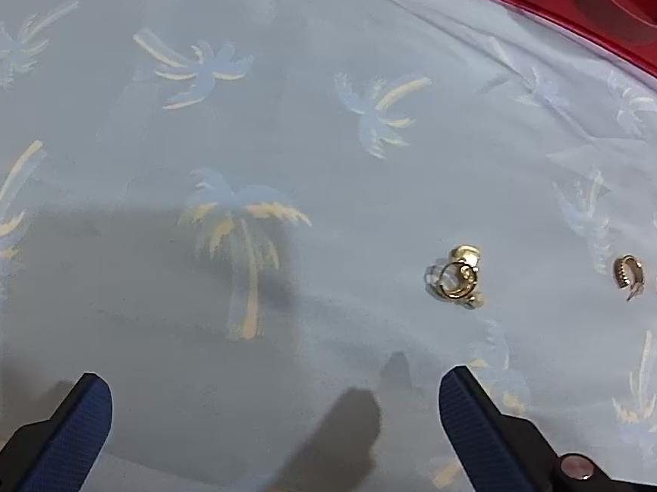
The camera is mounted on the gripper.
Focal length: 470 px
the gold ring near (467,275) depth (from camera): 15.3 cm
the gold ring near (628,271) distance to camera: 16.7 cm
